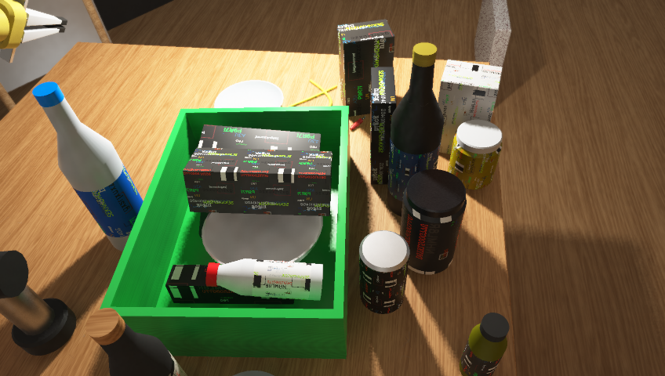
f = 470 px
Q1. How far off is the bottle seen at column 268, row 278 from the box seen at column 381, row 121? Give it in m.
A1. 0.311

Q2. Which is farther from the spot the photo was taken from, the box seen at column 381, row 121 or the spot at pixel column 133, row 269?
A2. box seen at column 381, row 121

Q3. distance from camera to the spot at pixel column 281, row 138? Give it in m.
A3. 0.774

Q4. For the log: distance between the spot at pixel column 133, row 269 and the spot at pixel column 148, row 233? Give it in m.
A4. 0.064

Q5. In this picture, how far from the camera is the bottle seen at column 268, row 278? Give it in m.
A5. 0.587

